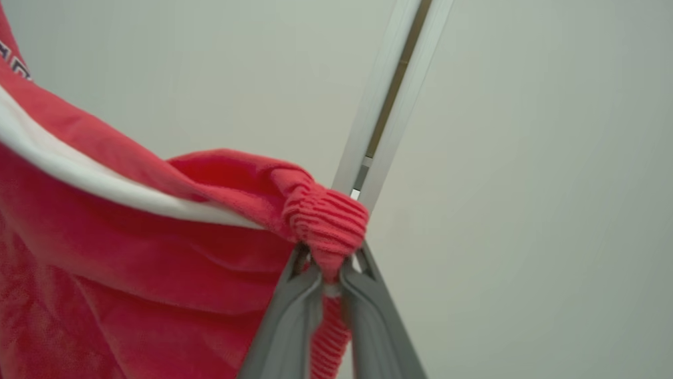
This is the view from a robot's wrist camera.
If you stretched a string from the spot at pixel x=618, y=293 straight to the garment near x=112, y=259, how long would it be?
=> 0.647 m
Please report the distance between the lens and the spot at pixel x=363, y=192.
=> 0.570 m
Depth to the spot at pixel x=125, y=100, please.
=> 0.662 m
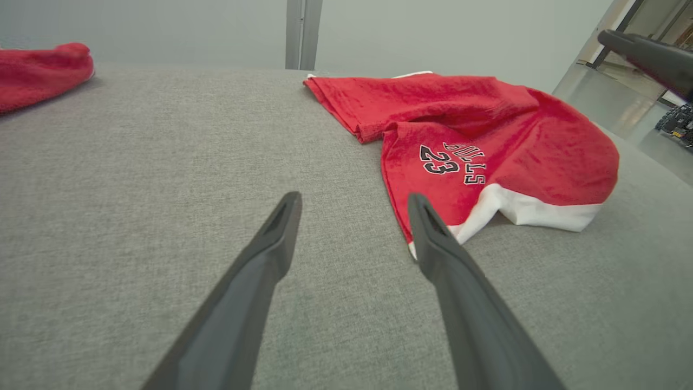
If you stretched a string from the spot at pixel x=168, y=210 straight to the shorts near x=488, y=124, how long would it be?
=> 0.292 m
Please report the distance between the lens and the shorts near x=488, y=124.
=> 0.274 m
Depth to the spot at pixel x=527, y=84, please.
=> 0.953 m
